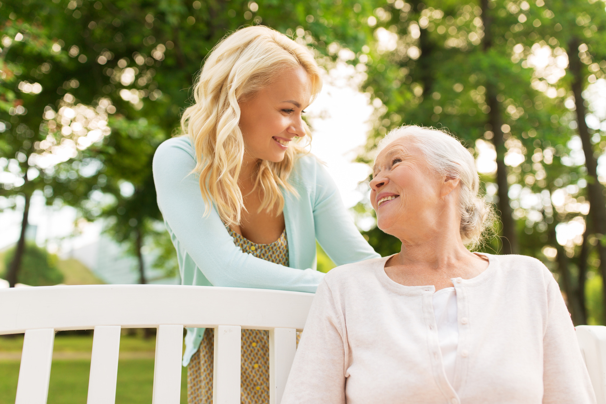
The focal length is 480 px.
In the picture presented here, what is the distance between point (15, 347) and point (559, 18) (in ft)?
58.2

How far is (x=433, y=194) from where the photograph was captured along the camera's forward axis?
1678 millimetres

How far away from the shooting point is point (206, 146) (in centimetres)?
185

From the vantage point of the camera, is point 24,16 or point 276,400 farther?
point 24,16

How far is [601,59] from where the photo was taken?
10.3 m

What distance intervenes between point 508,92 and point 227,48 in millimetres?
8319

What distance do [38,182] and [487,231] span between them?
306 inches

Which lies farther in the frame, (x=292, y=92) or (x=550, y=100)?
(x=550, y=100)

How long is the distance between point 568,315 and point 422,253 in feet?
1.55

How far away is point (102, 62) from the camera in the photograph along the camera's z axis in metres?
8.07

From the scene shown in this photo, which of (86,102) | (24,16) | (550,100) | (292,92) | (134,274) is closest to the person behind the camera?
(292,92)

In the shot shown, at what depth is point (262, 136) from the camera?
195 centimetres

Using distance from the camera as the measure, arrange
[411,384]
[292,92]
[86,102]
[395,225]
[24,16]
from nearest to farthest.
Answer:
[411,384] → [395,225] → [292,92] → [24,16] → [86,102]

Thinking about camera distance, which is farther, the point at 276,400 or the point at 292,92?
the point at 292,92

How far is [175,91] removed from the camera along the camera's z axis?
6691 mm

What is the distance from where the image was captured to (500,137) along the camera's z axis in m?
9.30

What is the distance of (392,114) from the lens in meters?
10.2

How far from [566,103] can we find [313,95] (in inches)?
492

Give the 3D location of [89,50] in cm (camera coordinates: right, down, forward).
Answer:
(-349, -249, 780)

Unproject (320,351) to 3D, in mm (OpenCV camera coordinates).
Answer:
(50, 441, 1404)

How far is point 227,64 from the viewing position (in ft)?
6.31

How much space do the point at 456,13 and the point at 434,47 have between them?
0.96m

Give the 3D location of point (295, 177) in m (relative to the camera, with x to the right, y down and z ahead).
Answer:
(-0.03, -0.11, 2.08)
